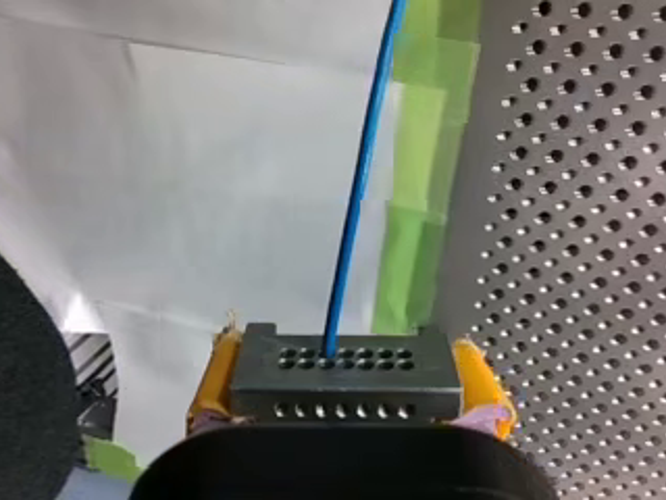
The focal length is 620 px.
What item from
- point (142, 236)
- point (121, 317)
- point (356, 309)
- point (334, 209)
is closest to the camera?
point (334, 209)

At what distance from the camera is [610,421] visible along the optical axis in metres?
0.447

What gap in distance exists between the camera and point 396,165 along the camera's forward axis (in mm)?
409

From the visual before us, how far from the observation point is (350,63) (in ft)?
1.273

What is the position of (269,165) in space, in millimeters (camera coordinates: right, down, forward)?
(-45, -60, 445)

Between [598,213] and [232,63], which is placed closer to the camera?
[598,213]

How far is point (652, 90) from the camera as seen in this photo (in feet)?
1.128

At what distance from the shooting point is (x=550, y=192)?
0.386 metres

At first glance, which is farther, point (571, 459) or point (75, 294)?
point (75, 294)

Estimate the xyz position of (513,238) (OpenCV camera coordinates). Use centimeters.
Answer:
(11.6, -0.7, 40.4)

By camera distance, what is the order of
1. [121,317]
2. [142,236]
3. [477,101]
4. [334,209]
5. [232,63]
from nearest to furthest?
1. [477,101]
2. [232,63]
3. [334,209]
4. [142,236]
5. [121,317]

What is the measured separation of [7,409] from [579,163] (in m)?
0.498

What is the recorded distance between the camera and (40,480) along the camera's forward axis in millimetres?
619

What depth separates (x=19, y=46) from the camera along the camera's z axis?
0.465 meters

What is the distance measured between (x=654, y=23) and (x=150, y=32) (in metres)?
0.305

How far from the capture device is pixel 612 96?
0.349 m

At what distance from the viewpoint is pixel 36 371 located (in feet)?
1.890

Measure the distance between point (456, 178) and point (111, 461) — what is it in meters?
0.513

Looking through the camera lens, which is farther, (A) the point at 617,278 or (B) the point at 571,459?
(B) the point at 571,459

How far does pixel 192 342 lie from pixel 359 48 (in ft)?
1.019

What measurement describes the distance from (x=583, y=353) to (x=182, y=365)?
13.88 inches

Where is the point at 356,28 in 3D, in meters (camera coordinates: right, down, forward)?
(0.014, -0.131, 0.377)

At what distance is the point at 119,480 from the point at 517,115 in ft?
1.909
